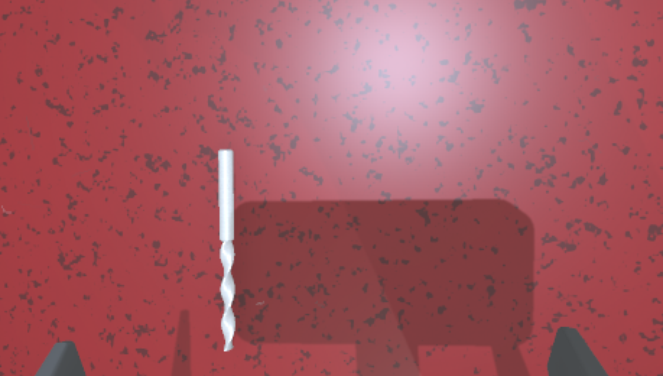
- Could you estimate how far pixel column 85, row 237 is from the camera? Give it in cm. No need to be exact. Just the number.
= 21
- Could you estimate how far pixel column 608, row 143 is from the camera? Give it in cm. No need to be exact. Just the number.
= 19
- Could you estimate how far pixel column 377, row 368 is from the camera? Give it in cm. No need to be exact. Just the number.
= 20
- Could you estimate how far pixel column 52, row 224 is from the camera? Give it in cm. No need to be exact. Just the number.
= 21
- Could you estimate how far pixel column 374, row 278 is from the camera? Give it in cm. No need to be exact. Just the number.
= 20
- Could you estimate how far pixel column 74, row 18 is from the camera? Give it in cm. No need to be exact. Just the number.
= 20
